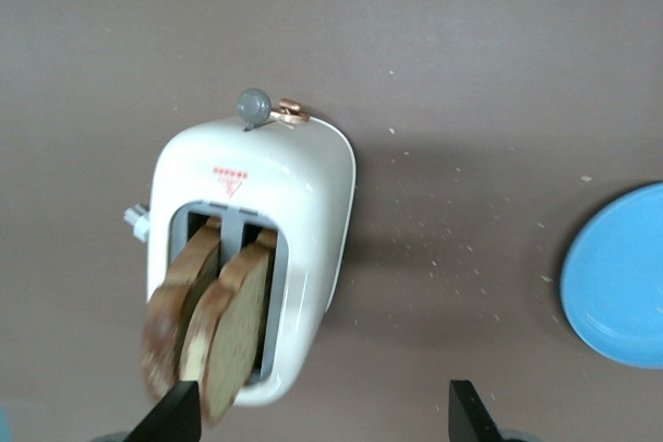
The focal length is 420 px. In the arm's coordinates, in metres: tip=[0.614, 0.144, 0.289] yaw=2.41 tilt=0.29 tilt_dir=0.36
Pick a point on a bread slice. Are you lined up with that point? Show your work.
Bread slice: pixel (192, 271)
Where the gripper would land: (379, 193)
Gap right in the image: about -0.107 m
Gap up in the image: about -0.001 m
Image right, in the arm's axes = (cos(yaw), sin(yaw)) = (cos(2.41), sin(2.41)) = (-0.744, 0.668)
Image up, in the arm's axes = (-sin(yaw), cos(yaw)) = (-0.668, -0.744)
Move = gap right * image right + gap up * image up = -0.107 * (-0.744, 0.668) + (-0.001) * (-0.668, -0.744) = (0.080, -0.071) m
Goal = tip + move = (0.614, 0.144) + (0.080, -0.071) = (0.694, 0.073) m
Length of the move = sqrt(0.080^2 + (-0.071)^2) = 0.107 m
Lined up (within 0.02 m)? 0.107 >= 0.02, so no
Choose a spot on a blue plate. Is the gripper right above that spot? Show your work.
Blue plate: pixel (628, 290)
Where the gripper would land: (379, 193)
Gap right in the image: about 0.260 m
Gap up in the image: about -0.099 m
Image right, in the arm's axes = (cos(yaw), sin(yaw)) = (cos(2.41), sin(2.41)) = (-0.744, 0.668)
Image up, in the arm's axes = (-sin(yaw), cos(yaw)) = (-0.668, -0.744)
Move = gap right * image right + gap up * image up = 0.260 * (-0.744, 0.668) + (-0.099) * (-0.668, -0.744) = (-0.127, 0.247) m
Goal = tip + move = (0.614, 0.144) + (-0.127, 0.247) = (0.487, 0.391) m
Length of the move = sqrt((-0.127)^2 + 0.247^2) = 0.278 m
Lined up (within 0.02 m)? 0.278 >= 0.02, so no
